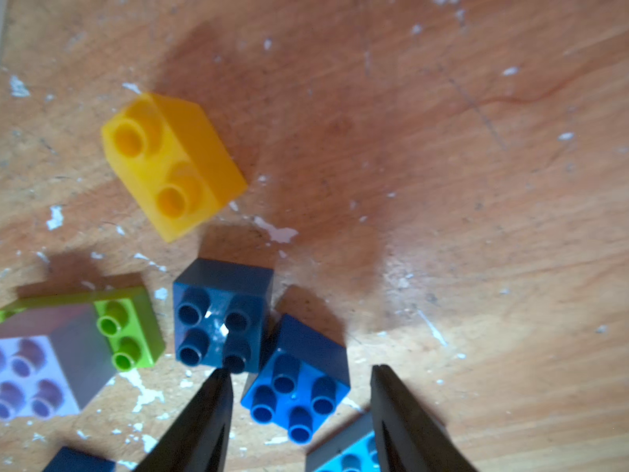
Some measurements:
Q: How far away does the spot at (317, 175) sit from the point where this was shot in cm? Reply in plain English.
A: The spot at (317, 175) lies at roughly 9.4 cm from the camera.
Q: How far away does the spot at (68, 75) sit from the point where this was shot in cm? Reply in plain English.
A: The spot at (68, 75) lies at roughly 8.5 cm from the camera.
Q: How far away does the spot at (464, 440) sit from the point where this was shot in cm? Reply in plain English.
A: The spot at (464, 440) lies at roughly 13.2 cm from the camera.
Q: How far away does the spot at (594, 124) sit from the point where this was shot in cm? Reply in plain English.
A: The spot at (594, 124) lies at roughly 8.7 cm from the camera.
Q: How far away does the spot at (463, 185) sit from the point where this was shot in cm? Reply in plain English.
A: The spot at (463, 185) lies at roughly 9.4 cm from the camera.
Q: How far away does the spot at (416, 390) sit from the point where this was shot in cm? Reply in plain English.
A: The spot at (416, 390) lies at roughly 12.3 cm from the camera.
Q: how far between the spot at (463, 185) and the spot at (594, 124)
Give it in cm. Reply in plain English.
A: The distance from the spot at (463, 185) to the spot at (594, 124) is 4.1 cm.
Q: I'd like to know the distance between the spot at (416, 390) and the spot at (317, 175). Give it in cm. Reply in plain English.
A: The straight-line distance between the spot at (416, 390) and the spot at (317, 175) is 10.1 cm.
